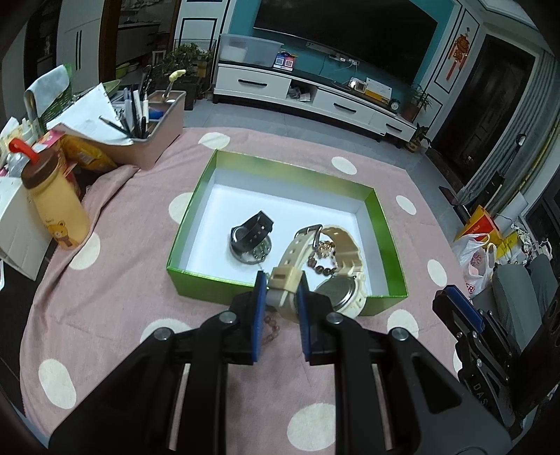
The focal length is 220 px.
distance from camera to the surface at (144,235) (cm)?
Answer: 26.3
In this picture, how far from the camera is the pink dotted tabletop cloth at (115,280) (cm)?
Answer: 20.9
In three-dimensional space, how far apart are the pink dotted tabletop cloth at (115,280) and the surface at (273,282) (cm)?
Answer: 23.5
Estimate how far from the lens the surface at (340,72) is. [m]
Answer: 1.669
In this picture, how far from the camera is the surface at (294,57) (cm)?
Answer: 143.2
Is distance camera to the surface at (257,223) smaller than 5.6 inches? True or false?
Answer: False.
